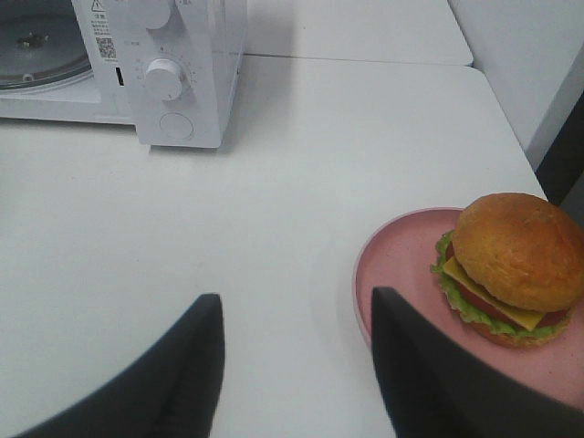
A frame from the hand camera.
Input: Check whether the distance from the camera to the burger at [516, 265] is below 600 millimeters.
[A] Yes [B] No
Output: A
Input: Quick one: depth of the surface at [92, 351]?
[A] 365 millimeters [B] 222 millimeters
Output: A
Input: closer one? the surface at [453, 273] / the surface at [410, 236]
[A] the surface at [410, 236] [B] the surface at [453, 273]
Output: B
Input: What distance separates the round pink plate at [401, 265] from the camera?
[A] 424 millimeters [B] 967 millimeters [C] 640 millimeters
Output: A
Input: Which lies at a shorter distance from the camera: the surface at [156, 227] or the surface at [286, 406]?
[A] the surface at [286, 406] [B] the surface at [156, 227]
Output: A
